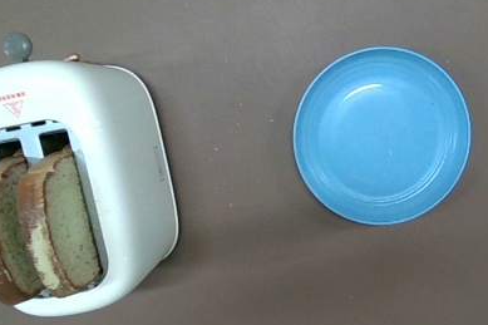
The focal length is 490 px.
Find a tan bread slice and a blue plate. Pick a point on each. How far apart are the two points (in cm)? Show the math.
Tan bread slice: pixel (55, 218), depth: about 36.0 cm
Blue plate: pixel (381, 126), depth: about 55.9 cm
Offset in the image plane: about 29.0 cm
Depth offset = 55.9 - 36.0 = 19.9 cm
Distance = sqrt(offset in the image plane^2 + depth offset^2) = sqrt(29.0^2 + 19.9^2) = 35.2 cm
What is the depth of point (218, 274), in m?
0.59
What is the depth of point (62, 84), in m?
0.40
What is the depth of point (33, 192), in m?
0.35
